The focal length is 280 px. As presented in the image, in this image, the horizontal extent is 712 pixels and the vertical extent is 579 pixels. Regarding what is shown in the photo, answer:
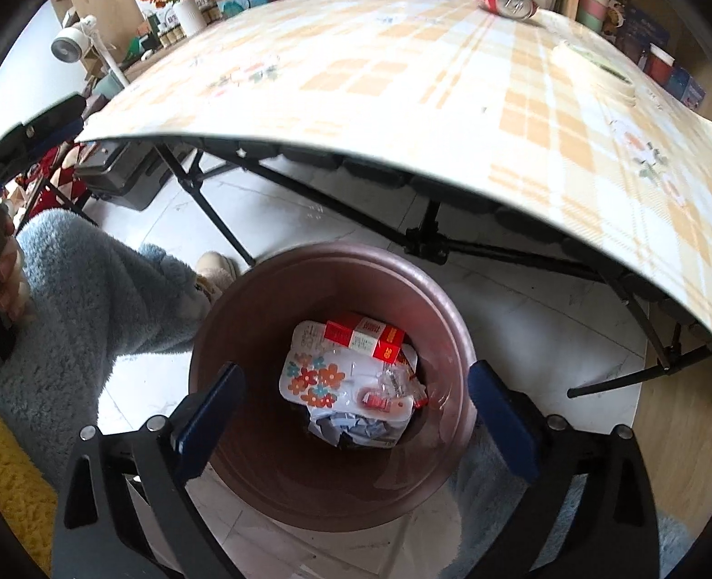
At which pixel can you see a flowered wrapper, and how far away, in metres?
(320, 378), 0.330 metres

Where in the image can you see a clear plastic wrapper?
(395,383)

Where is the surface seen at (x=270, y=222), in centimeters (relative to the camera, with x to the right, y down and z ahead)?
(-23.1, -17.9, 71.7)

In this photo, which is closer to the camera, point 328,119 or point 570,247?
point 570,247

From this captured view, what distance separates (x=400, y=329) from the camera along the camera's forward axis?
332mm

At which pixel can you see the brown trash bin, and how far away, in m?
(247, 451), 0.245 m

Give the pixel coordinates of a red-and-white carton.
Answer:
[366,338]

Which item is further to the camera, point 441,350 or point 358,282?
point 358,282

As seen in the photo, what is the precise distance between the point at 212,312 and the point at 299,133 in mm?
210

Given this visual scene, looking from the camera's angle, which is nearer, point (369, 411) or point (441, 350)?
point (441, 350)

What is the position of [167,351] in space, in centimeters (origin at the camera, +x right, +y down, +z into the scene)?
(-32.9, 10.8, 40.3)

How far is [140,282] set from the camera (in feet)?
0.985

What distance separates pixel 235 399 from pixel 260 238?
66.3 centimetres

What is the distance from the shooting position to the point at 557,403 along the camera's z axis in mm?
456

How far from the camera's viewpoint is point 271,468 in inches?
9.79

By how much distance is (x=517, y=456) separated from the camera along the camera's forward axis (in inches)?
2.47

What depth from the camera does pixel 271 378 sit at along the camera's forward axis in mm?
340

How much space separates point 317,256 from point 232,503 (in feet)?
2.243

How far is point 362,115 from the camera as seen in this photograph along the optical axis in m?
0.104

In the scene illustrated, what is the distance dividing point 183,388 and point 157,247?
1.298ft

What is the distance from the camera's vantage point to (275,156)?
0.379 feet
